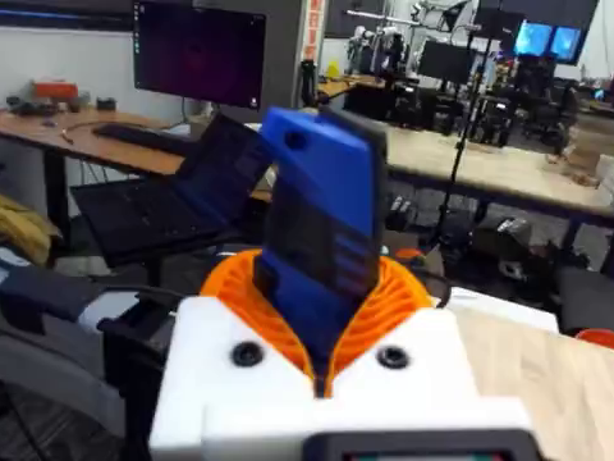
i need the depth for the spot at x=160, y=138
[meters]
1.717 meters.
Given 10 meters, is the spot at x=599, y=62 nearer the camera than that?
Yes.
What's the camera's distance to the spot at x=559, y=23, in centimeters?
580.1 centimeters.
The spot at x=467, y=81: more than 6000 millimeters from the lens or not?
No.
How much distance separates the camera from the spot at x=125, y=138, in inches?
67.9 inches.
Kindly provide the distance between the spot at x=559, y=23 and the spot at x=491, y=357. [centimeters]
642.9 centimeters.
